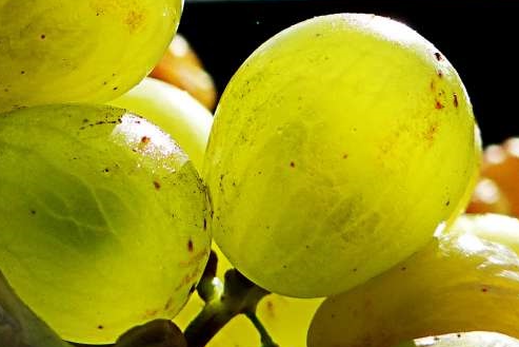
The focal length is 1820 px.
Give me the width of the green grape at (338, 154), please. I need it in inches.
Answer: Maybe 0.7 in.
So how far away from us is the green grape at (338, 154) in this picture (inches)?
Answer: I'd estimate 4.1 in.
